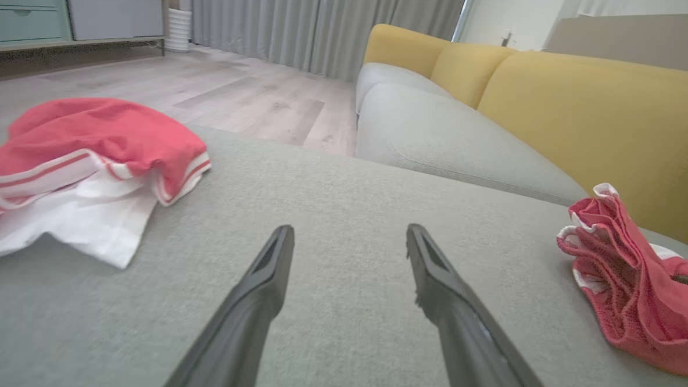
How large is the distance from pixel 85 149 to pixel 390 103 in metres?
0.958

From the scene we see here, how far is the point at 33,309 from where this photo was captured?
148 millimetres

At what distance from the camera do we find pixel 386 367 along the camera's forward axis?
161 millimetres

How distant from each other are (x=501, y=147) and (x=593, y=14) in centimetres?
140.2

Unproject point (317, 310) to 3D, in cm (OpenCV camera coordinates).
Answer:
(-1.7, 7.8, 18.3)

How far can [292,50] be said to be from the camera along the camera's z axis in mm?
3470

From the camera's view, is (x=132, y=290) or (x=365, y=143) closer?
(x=132, y=290)

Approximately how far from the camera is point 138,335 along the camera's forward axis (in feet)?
0.491

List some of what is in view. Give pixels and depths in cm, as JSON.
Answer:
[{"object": "yellow backrest", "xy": [587, 106], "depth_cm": 83.1}, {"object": "crumpled garment", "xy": [92, 139], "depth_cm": 23.7}]

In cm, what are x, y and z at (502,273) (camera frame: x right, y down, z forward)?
(14.4, 7.3, 24.9)

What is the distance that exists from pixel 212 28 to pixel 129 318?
4.076 metres

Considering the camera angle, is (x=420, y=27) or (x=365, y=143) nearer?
(x=365, y=143)

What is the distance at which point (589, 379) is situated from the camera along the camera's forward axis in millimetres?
177

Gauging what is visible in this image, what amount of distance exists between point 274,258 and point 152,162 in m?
0.173

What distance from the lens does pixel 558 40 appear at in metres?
1.514

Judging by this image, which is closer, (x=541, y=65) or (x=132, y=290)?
(x=132, y=290)

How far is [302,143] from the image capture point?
145.7cm

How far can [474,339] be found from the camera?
60mm
